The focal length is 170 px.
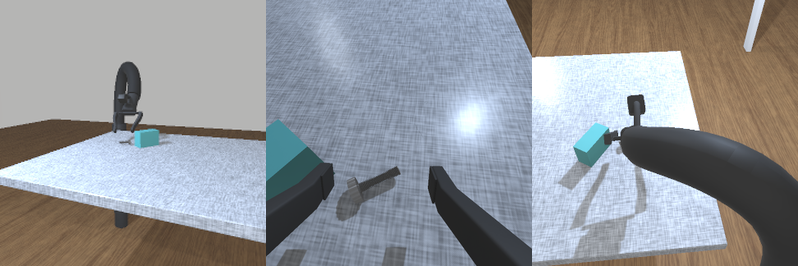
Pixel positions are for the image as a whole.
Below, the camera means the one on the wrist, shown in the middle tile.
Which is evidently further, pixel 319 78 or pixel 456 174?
pixel 319 78

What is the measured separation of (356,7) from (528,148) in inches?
17.30

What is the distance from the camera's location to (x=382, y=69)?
28.0cm

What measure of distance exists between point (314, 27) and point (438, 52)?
0.264m

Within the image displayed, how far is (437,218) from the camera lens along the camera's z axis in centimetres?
16.4

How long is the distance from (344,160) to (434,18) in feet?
1.124

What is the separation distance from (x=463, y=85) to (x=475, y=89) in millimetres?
17

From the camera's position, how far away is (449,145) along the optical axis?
204 millimetres

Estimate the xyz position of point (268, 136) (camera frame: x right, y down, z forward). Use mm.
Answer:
(-108, 3, 140)

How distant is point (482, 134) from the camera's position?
0.211 metres

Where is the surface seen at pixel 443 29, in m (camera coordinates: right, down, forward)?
(0.087, -0.202, 0.338)

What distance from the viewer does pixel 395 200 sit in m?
0.173

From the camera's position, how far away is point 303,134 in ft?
0.713

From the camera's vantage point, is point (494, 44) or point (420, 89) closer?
point (420, 89)

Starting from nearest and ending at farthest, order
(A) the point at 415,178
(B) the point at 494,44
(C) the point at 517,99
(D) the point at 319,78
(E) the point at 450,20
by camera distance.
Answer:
(A) the point at 415,178 → (C) the point at 517,99 → (D) the point at 319,78 → (B) the point at 494,44 → (E) the point at 450,20

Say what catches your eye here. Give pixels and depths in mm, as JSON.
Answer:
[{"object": "bolt", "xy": [364, 185], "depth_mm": 165}]

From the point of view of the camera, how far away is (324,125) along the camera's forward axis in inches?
8.83

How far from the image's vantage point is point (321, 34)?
0.341m
